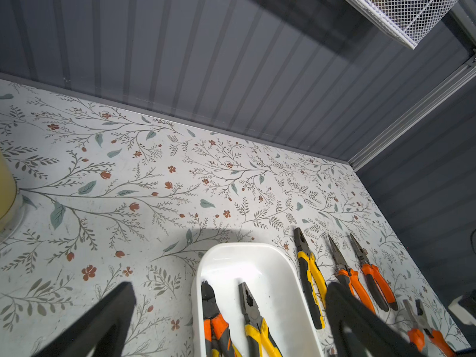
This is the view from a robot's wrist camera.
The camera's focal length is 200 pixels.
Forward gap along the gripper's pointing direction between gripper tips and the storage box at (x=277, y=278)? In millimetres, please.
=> The storage box at (x=277, y=278): 167 mm.
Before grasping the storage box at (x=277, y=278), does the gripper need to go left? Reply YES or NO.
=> NO
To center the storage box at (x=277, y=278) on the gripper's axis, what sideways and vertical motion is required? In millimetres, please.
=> The gripper should go 82 mm right and 204 mm down.
